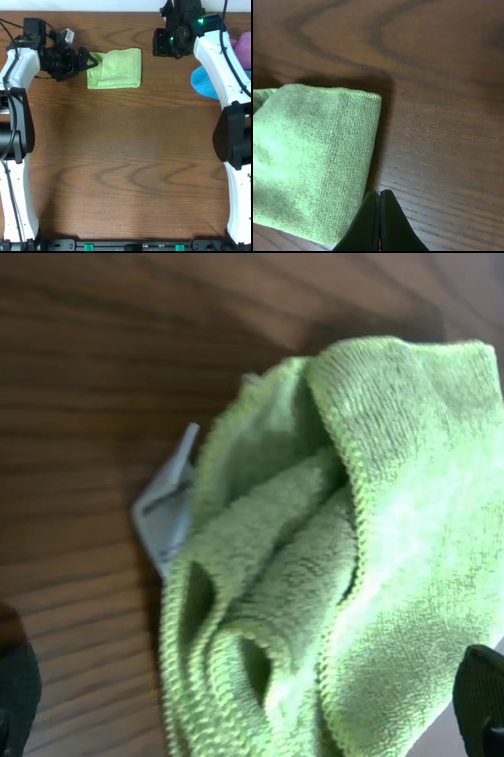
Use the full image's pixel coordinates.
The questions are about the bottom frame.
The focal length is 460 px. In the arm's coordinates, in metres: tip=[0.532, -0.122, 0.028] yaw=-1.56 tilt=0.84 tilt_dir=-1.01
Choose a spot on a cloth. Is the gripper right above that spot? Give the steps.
Cloth: at (380, 533)
Going straight down, the gripper lands at: (210, 654)
Gap right in the picture ~ 0.051 m
Gap up in the picture ~ 0.024 m
Picture right, in the arm's axes = (cos(yaw), sin(yaw)) = (cos(-1.56), sin(-1.56)) = (0.011, -1.000)
Picture up, in the arm's axes = (-sin(yaw), cos(yaw)) = (1.000, 0.011)
Move = gap right * picture right + gap up * picture up = 0.051 * (0.011, -1.000) + 0.024 * (1.000, 0.011) = (0.025, -0.051) m
Target = tip + move = (0.532, -0.122) + (0.025, -0.051) = (0.557, -0.173) m
Length of the move = sqrt(0.025**2 + (-0.051)**2) = 0.057 m
Lined up (within 0.02 m)? 0.057 >= 0.02, so no
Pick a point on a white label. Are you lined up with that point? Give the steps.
White label: at (165, 505)
Going straight down, the gripper lands at: (210, 654)
Gap right in the picture ~ 0.004 m
Gap up in the picture ~ 0.032 m
Picture right, in the arm's axes = (cos(yaw), sin(yaw)) = (cos(-1.56), sin(-1.56)) = (0.011, -1.000)
Picture up, in the arm's axes = (-sin(yaw), cos(yaw)) = (1.000, 0.011)
Move = gap right * picture right + gap up * picture up = 0.004 * (0.011, -1.000) + 0.032 * (1.000, 0.011) = (0.032, -0.004) m
Target = tip + move = (0.532, -0.122) + (0.032, -0.004) = (0.564, -0.126) m
Length of the move = sqrt(0.032**2 + (-0.004)**2) = 0.032 m
Lined up (within 0.02 m)? 0.032 >= 0.02, so no
